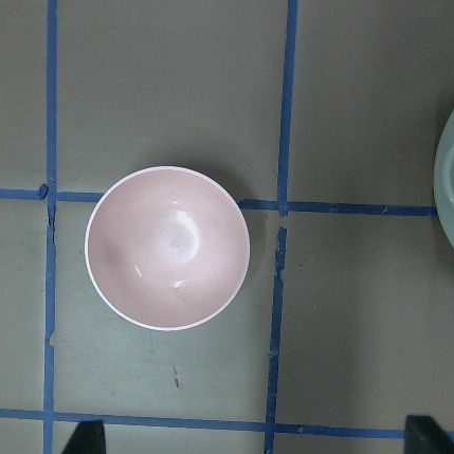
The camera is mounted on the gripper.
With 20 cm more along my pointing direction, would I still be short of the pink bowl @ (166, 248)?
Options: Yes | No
Yes

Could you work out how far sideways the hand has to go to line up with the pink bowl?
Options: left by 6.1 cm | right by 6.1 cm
left by 6.1 cm

